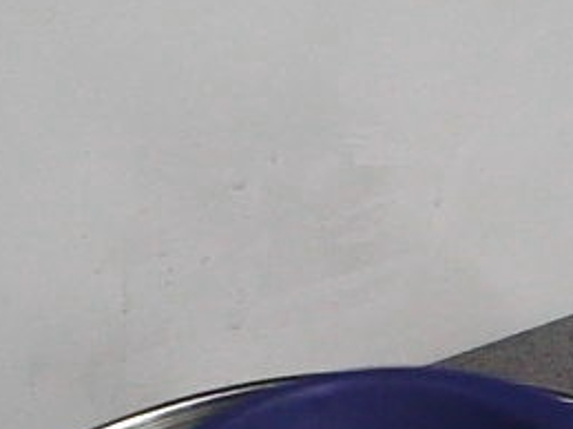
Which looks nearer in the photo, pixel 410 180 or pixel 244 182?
pixel 244 182

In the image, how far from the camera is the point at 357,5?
373 mm

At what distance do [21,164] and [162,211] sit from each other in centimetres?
4.9

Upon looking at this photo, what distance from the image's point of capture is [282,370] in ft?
1.40

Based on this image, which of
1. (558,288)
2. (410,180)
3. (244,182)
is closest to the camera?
(244,182)

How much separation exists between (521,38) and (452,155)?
51mm

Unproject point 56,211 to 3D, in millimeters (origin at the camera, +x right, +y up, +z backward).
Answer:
(-74, 1, -364)

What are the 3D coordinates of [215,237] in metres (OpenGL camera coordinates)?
(-0.025, -0.008, -0.390)

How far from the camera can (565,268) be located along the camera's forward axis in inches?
18.03

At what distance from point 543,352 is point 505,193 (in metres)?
0.07

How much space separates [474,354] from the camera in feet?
1.47

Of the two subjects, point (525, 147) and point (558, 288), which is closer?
point (525, 147)

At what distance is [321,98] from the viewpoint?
15.07 inches

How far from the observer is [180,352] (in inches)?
16.00

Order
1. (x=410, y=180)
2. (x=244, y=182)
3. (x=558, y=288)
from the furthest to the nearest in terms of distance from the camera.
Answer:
1. (x=558, y=288)
2. (x=410, y=180)
3. (x=244, y=182)

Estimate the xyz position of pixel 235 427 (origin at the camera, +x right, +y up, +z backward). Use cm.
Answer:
(-0.5, -2.1, -10.8)

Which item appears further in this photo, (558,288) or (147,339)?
(558,288)

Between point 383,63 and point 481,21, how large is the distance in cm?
4.1

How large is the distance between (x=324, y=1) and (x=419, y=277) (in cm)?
12.2

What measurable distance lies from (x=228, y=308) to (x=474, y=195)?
0.10m

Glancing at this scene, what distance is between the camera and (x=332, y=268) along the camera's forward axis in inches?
16.31

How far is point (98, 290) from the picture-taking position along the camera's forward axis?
382 mm

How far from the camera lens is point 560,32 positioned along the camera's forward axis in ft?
1.34
